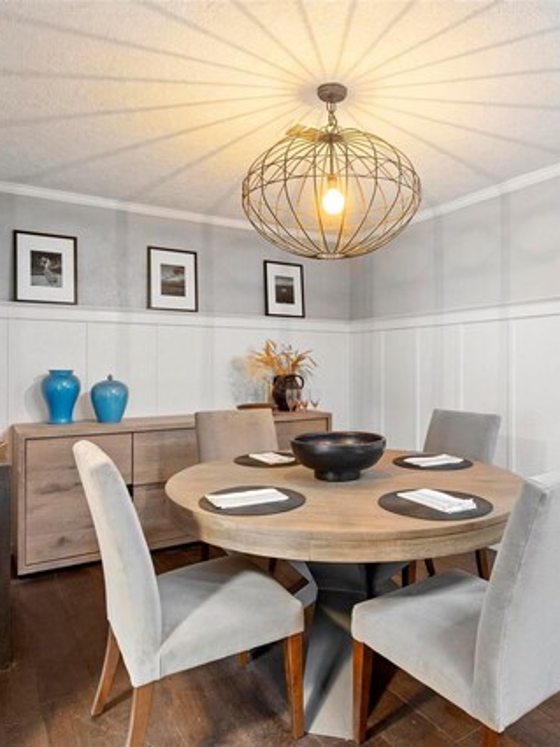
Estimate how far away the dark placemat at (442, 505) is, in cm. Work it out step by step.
Edges: (377, 504), (491, 504)
Real size ≈ 35.6 cm
Apparent size = 491 - 377 = 114 px
Focal length ≈ 520 px
Depth = focal length × real size / apparent size = 520 × 35.6 / 114 = 162.4 cm
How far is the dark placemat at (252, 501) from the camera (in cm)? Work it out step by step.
Edges: (199, 500), (305, 500)
Real size ≈ 33.2 cm
Apparent size = 305 - 199 = 106 px
Depth = focal length × real size / apparent size = 520 × 33.2 / 106 = 162.9 cm
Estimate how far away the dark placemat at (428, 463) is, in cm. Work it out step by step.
Edges: (392, 462), (472, 462)
Real size ≈ 35.9 cm
Apparent size = 472 - 392 = 80 px
Depth = focal length × real size / apparent size = 520 × 35.9 / 80 = 233.3 cm
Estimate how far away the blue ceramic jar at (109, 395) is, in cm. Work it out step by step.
Edges: (109, 374), (109, 423)
Real size ≈ 31.4 cm
Apparent size = 423 - 374 = 49 px
Depth = focal length × real size / apparent size = 520 × 31.4 / 49 = 333.2 cm
